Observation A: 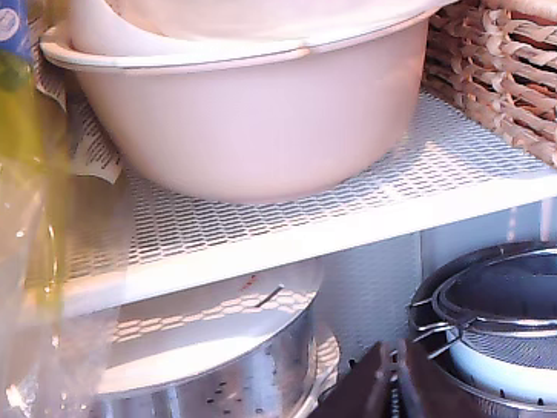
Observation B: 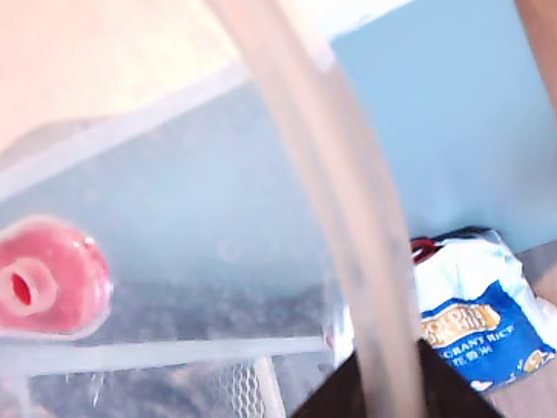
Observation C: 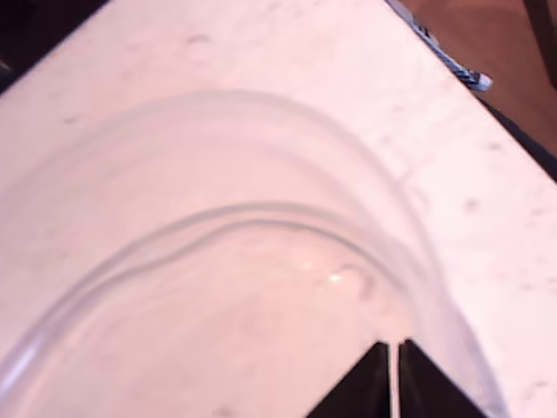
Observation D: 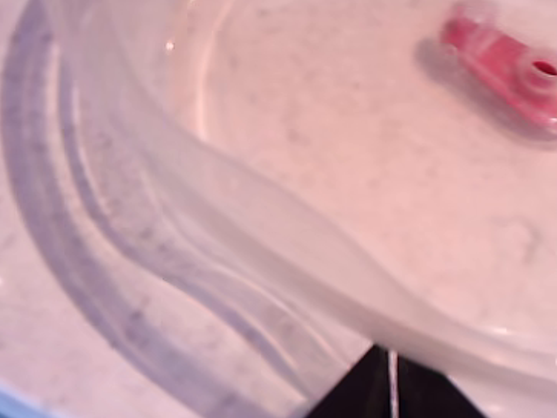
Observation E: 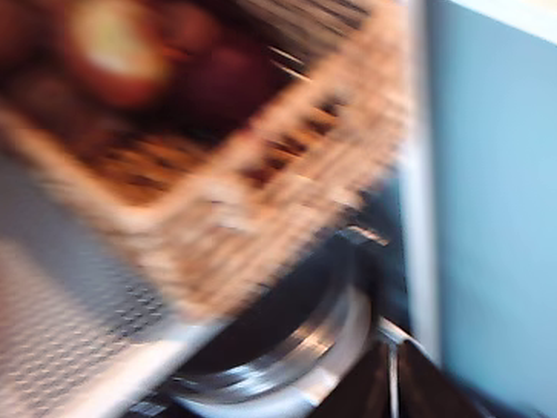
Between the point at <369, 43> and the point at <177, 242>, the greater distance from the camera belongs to the point at <369, 43>.
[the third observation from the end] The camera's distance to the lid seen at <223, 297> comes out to 28cm.
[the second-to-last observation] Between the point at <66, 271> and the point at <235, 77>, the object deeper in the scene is the point at <235, 77>.
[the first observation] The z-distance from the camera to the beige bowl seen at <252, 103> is 38cm.
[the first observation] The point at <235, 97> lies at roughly 37cm from the camera.
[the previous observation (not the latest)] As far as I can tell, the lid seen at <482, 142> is 22cm from the camera.
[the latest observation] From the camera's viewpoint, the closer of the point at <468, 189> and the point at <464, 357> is the point at <468, 189>.
